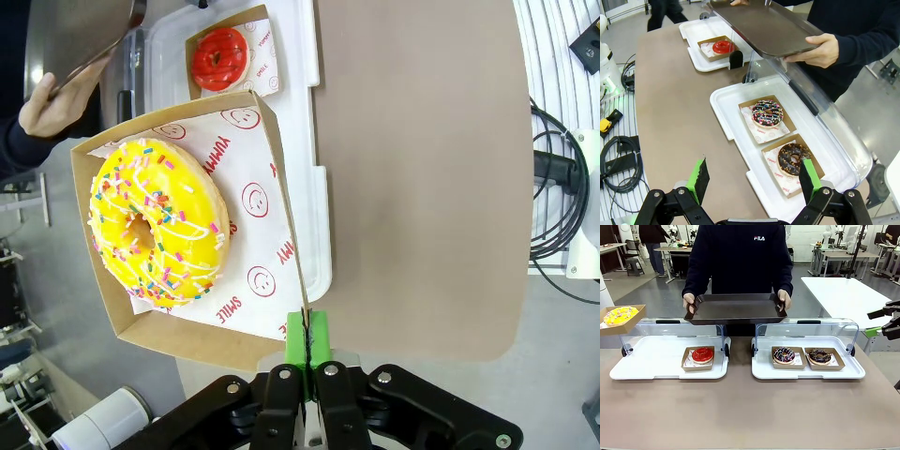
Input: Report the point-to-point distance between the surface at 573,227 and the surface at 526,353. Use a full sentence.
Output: The direct distance between the surface at 573,227 and the surface at 526,353 works out to 97.9 centimeters.
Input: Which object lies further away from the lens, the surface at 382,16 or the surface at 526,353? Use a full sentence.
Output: Of the surface at 382,16 and the surface at 526,353, the one farther from the camera is the surface at 526,353.
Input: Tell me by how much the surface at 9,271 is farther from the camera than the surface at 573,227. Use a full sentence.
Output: The distance from the camera to the surface at 9,271 exceeds that to the surface at 573,227 by 303.6 centimeters.
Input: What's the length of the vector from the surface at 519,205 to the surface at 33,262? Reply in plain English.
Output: Straight-line distance, the surface at 519,205 to the surface at 33,262: 416.8 centimeters.
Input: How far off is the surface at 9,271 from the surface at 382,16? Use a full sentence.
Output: From the surface at 382,16 to the surface at 9,271 it is 517.6 centimeters.
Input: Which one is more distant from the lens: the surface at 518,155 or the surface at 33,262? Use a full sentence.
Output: As for the surface at 518,155 and the surface at 33,262, the farther away is the surface at 33,262.
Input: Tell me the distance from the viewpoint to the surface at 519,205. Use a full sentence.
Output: The z-distance from the camera to the surface at 519,205 is 33.9 centimeters.
